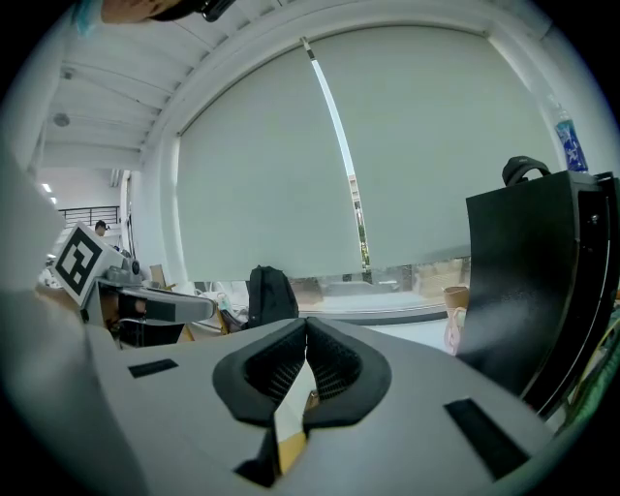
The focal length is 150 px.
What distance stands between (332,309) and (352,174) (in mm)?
912

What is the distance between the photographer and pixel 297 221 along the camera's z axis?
2.728 ft

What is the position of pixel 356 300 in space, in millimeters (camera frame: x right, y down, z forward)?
(353, 425, 1015)

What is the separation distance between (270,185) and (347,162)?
1.551 ft

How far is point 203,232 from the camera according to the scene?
113.7 cm

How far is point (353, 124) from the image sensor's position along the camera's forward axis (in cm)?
64.2

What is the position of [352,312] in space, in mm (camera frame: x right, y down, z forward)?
(293, 472, 925)

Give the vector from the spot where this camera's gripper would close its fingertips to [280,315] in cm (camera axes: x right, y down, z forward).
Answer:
(-16.3, 36.9, 69.3)

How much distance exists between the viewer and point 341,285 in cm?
105.4

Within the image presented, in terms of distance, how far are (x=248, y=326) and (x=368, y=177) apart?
3.734 ft

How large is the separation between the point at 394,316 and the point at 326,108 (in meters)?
1.323

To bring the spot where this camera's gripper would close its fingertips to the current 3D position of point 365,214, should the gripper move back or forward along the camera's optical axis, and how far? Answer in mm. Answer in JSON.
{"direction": "forward", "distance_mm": 584}

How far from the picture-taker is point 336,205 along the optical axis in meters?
0.750

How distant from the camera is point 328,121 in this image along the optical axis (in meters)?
0.690

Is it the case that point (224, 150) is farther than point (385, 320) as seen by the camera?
Yes

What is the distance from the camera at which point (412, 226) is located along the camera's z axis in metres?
0.617

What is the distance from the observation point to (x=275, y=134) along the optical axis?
80.6 cm

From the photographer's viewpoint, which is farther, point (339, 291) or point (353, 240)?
point (339, 291)

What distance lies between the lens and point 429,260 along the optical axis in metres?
0.601

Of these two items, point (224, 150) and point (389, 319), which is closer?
point (389, 319)

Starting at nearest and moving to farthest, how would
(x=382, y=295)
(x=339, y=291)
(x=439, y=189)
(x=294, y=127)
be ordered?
(x=439, y=189), (x=294, y=127), (x=382, y=295), (x=339, y=291)

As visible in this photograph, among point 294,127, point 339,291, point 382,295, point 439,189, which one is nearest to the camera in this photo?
point 439,189

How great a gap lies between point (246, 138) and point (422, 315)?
5.504 feet

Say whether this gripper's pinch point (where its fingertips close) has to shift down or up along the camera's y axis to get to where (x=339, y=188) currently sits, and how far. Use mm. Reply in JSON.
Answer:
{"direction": "up", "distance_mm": 343}

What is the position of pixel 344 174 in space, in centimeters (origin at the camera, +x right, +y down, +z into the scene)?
(18.3, -35.9, 71.1)

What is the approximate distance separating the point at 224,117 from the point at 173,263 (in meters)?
1.529

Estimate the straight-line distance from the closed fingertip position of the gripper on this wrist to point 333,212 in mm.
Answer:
704
